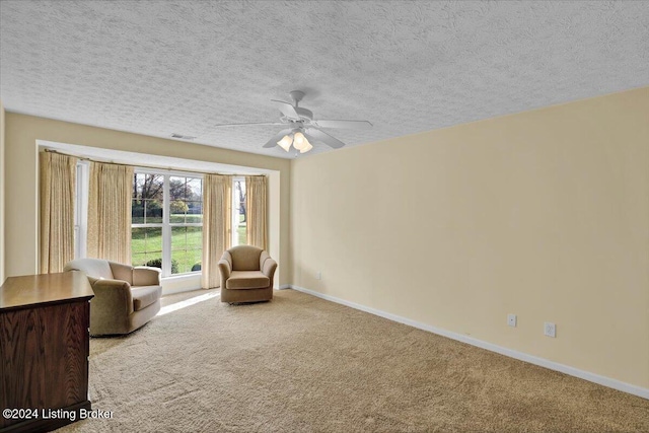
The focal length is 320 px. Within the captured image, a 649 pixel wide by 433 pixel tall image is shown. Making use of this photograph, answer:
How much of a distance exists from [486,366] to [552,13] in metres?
2.87

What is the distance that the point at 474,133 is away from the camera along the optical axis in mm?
3549

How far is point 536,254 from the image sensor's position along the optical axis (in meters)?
3.11

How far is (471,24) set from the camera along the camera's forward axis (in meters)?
1.75

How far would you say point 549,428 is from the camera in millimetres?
2152

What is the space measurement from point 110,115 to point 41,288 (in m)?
1.86

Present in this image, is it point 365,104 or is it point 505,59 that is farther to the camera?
point 365,104

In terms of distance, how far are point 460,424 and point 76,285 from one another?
10.3ft

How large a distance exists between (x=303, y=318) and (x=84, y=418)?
2.53 m

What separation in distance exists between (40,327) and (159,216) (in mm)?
3724

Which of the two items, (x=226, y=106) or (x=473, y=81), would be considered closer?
(x=473, y=81)

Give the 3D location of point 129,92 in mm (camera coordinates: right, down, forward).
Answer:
(-1695, -1074, 2750)

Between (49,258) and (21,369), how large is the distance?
98.2 inches

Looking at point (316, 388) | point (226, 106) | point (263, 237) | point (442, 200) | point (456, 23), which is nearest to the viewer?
point (456, 23)

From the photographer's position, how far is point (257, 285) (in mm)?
4949

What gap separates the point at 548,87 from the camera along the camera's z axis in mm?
2578

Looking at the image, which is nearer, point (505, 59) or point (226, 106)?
point (505, 59)

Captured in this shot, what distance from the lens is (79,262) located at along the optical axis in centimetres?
385

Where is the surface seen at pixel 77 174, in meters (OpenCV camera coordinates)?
(-3.64, -0.61, 4.67)

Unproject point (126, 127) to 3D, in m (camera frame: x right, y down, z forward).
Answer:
(-2.39, -1.08, 3.82)

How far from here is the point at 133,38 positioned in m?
1.90

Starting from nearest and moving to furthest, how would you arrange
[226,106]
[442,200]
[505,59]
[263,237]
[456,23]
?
[456,23], [505,59], [226,106], [442,200], [263,237]

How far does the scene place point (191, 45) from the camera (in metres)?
1.98
